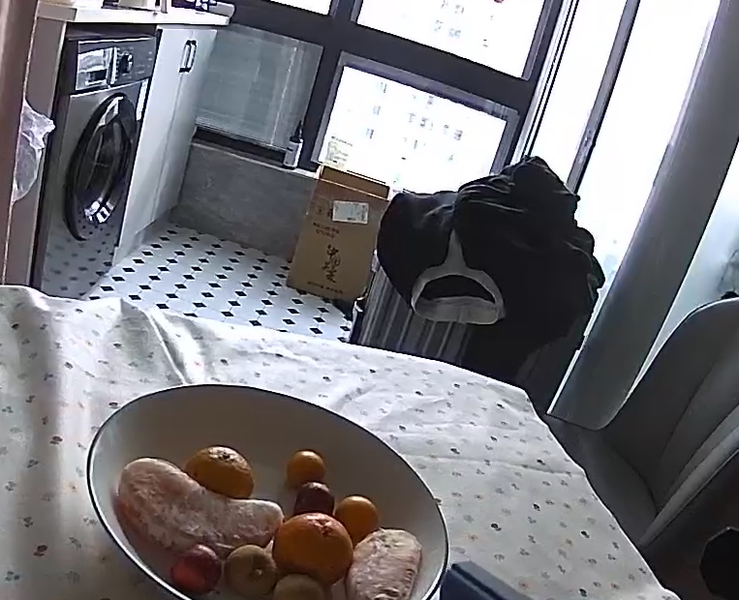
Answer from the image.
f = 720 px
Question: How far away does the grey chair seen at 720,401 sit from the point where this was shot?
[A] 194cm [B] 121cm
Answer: B

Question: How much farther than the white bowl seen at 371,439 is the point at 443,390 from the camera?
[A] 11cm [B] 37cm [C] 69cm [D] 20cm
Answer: D

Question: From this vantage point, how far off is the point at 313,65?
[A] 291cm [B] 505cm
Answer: A

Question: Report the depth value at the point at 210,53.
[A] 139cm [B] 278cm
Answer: B

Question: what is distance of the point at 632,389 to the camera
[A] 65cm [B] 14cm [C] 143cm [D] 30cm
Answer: C

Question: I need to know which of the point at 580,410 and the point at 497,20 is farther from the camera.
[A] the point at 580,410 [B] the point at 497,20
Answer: B

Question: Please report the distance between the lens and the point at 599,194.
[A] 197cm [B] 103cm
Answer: A

